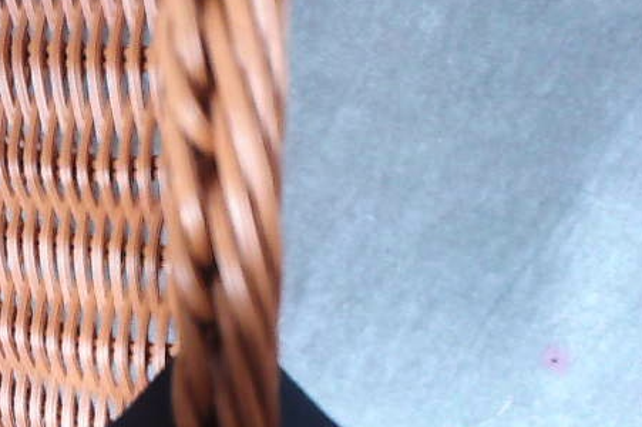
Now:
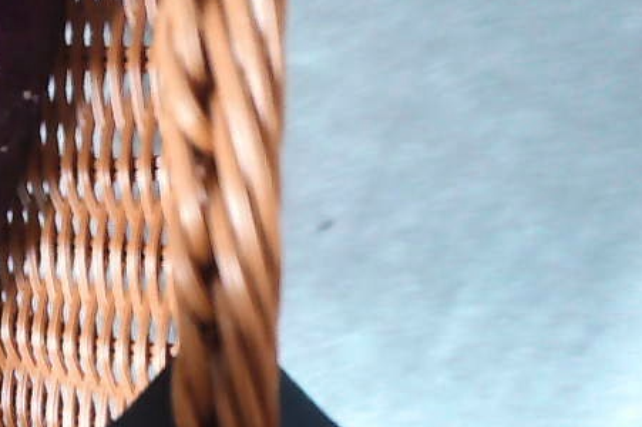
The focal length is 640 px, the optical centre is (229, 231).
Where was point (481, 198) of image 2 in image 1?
[322, 193]
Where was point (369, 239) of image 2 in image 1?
hidden
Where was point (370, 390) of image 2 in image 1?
hidden
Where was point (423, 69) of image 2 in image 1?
hidden
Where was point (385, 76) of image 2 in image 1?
hidden
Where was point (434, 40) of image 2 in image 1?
hidden
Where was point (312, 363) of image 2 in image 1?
hidden
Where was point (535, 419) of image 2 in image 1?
[388, 396]
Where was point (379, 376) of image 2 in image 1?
hidden
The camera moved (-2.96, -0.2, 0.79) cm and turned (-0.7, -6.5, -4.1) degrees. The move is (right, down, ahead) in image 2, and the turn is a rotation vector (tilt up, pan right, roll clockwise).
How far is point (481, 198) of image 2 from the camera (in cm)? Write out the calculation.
Same point in image 1: (322, 193)
Lens distortion: small
Corrected for the turn = (322, 193) rotated by (0.7, 6.5, 4.1) degrees = (401, 194)
Parallax in x = 401 − 481 = -80 px
Pixels from centre = 401 − 229 = 172 px
Depth = (focal length × move right − pixels from centre × move ahead) / parallax = (640 × (-2.96) − 172 × 0.79) / (-80) = (-1894.4 − 135.88) / (-80) = -2030.28 / (-80) = 25.4 cm
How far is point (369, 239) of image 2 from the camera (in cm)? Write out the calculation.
Same point in image 1: hidden, so can't triangulate
Estimated depth ≈ 27.5 cm
